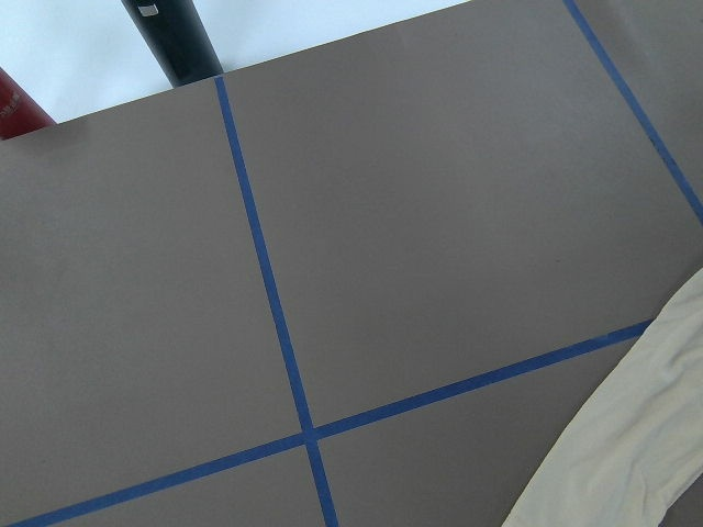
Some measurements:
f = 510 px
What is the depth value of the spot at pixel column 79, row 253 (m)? Roughly 0.507 metres.
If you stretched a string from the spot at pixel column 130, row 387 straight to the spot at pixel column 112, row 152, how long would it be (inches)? I get 10.0 inches.
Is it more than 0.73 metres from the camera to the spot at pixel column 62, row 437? No
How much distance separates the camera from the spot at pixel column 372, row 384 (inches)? Depth: 17.4 inches.
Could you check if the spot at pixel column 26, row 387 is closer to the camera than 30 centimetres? No
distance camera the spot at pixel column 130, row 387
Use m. Roughly 0.457 metres.
